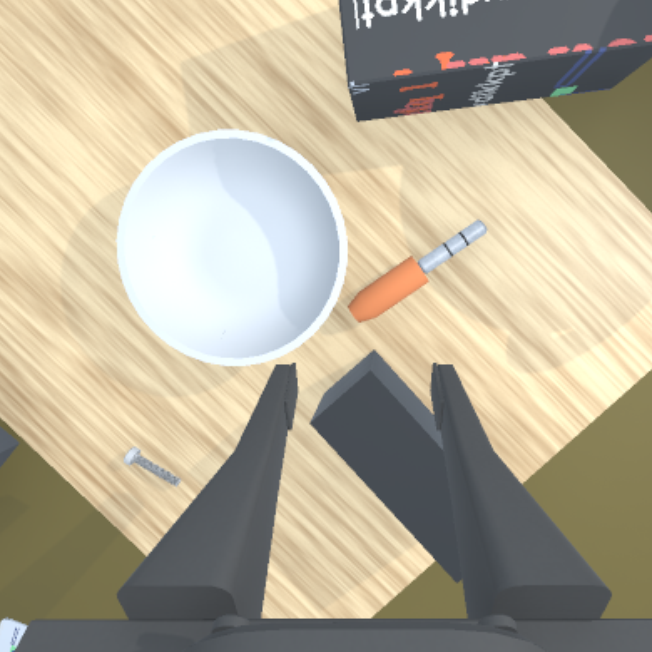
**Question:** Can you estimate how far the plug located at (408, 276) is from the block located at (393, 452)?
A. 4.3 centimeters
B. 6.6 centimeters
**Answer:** B

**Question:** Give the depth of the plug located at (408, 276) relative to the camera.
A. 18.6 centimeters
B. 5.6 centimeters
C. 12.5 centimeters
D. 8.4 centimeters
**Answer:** A

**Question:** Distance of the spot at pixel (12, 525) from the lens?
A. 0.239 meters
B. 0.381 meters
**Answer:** A

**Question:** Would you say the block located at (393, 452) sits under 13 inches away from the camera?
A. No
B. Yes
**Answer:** B

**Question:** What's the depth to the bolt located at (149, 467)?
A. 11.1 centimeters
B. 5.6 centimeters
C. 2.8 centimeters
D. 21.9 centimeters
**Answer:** D

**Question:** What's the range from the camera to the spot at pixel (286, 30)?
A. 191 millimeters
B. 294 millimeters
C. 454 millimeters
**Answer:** A

